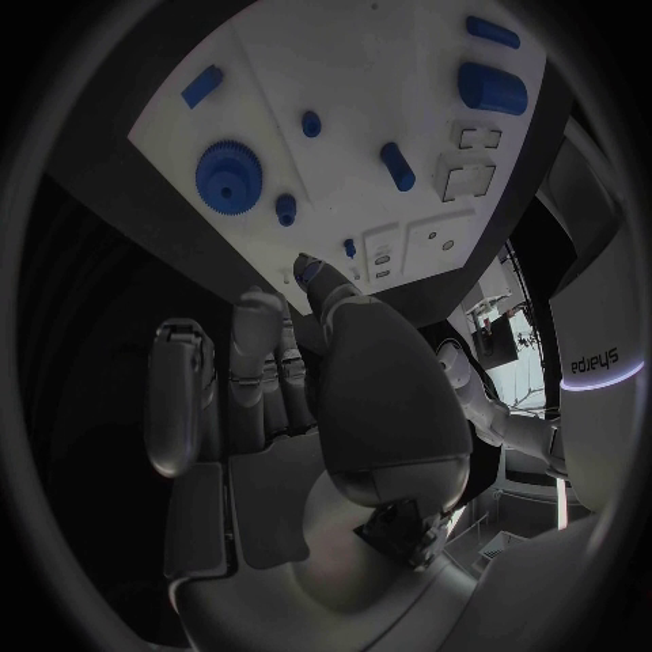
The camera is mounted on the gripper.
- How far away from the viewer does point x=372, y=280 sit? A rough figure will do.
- Around 0.32 metres
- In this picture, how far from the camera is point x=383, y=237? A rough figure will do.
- Around 0.23 metres
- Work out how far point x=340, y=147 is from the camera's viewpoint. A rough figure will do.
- Around 0.12 metres
